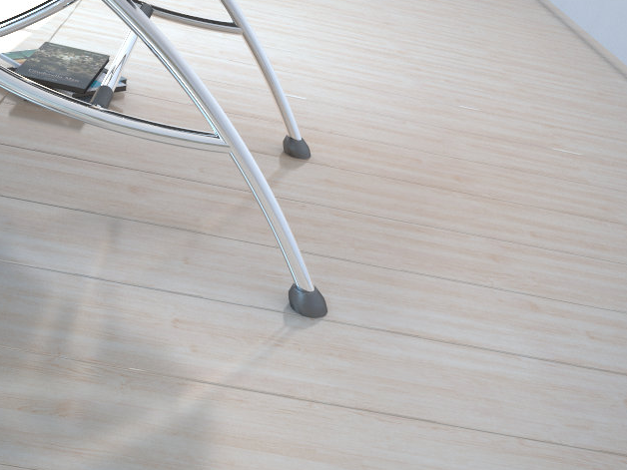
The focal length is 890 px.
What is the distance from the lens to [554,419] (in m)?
1.55

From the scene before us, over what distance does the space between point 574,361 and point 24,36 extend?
189 cm

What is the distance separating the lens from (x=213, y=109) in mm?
1474

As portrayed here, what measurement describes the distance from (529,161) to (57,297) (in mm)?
1671

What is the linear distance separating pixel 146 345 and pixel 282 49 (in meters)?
1.95

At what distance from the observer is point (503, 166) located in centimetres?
263

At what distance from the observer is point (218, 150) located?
1507 millimetres

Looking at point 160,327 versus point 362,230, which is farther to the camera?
point 362,230

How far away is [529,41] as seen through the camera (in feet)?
14.0

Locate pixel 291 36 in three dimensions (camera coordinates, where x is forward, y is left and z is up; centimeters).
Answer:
(338, 9, 75)

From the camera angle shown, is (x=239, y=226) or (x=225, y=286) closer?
(x=225, y=286)

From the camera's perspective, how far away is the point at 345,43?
3.47 meters

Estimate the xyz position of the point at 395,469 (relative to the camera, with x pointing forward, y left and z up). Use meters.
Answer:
(1.33, -0.12, -0.35)

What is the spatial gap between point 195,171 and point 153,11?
0.41 metres

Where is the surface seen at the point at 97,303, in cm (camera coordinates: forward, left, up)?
(152, 38, -12)

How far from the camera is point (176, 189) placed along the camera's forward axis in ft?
6.54

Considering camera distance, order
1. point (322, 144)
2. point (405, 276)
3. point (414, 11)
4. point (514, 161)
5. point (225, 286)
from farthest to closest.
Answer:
point (414, 11) > point (514, 161) > point (322, 144) > point (405, 276) > point (225, 286)

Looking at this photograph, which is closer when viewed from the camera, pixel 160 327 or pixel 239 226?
pixel 160 327

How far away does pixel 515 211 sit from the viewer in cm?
235

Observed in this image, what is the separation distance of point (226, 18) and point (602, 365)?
217 cm

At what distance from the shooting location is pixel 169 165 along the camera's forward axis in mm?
2100

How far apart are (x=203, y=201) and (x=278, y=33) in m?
1.57

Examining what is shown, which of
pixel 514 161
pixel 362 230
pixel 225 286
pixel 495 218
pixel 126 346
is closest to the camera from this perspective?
pixel 126 346
